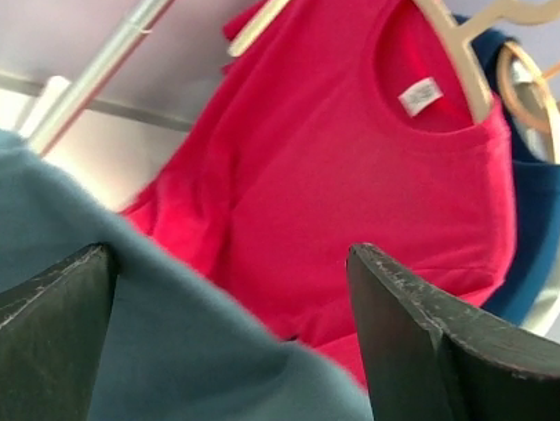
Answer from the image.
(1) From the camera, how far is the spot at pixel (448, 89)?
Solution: Along the camera's viewing axis, the spot at pixel (448, 89) is 48.7 cm out.
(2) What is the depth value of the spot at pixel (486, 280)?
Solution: The image puts the spot at pixel (486, 280) at a depth of 41.6 cm.
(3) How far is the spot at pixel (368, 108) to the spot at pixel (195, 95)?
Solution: From the spot at pixel (368, 108) to the spot at pixel (195, 95) it is 36.8 cm.
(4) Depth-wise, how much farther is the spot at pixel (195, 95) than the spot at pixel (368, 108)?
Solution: The additional distance from the camera to the spot at pixel (195, 95), beyond the spot at pixel (368, 108), is 28.9 cm.
